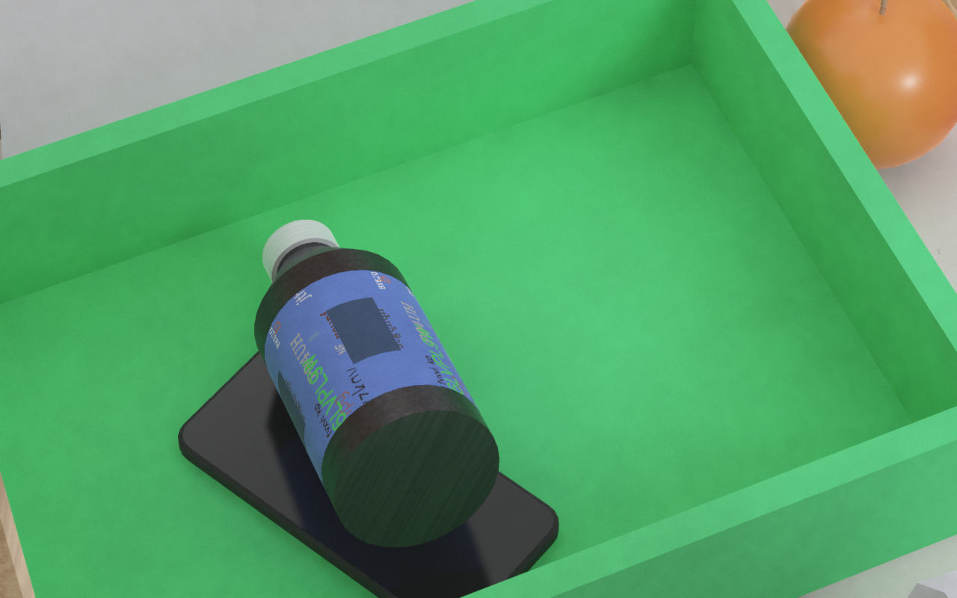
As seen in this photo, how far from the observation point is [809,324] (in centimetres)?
114.9

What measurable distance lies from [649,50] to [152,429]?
266 millimetres

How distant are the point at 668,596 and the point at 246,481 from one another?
174mm

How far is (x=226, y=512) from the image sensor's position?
1.10m

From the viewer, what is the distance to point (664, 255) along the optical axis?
116.9 centimetres

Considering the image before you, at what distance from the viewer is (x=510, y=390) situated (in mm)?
1132

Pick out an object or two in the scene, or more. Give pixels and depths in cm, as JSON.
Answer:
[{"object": "bottle", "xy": [371, 390], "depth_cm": 102.5}]

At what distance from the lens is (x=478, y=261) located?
116.8 centimetres

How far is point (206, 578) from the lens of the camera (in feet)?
3.56

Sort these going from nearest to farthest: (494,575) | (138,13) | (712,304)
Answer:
(494,575), (712,304), (138,13)

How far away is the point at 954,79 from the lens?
1154mm

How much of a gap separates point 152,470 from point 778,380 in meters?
0.25

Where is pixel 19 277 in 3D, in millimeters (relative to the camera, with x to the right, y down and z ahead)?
(-184, -9, 1150)

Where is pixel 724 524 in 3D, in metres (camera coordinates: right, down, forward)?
(0.086, 0.079, 1.013)

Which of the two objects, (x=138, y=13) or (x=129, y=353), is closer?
(x=129, y=353)

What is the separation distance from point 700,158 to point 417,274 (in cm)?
13.1

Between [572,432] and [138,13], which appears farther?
[138,13]

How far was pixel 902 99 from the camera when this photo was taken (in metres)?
1.14
